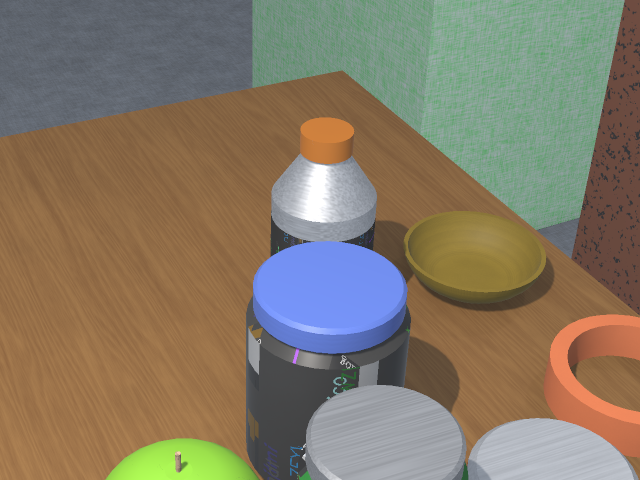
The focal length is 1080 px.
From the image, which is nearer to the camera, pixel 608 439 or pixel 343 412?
pixel 343 412

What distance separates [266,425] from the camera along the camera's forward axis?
536mm

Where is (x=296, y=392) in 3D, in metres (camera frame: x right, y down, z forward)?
(-0.011, 0.072, 0.511)

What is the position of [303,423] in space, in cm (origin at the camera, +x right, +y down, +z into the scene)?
(-0.8, 8.8, 52.0)

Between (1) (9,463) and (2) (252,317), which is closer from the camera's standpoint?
(2) (252,317)

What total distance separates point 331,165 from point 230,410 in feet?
0.488

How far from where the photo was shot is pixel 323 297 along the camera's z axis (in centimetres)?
51.1

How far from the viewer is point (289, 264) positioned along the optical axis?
0.532 m

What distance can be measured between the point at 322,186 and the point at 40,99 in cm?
232.1

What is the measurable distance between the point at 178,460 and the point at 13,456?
15.2 centimetres

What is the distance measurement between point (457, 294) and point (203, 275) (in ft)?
0.550

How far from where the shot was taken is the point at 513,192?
7.399 feet

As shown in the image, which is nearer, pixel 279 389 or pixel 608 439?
pixel 279 389

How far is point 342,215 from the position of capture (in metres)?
0.600

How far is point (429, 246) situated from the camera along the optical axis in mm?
732

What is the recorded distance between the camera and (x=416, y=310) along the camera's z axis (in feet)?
2.264

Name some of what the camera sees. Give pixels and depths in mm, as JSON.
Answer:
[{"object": "jar", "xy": [317, 342], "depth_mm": 495}]

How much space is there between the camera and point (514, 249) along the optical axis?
0.729m
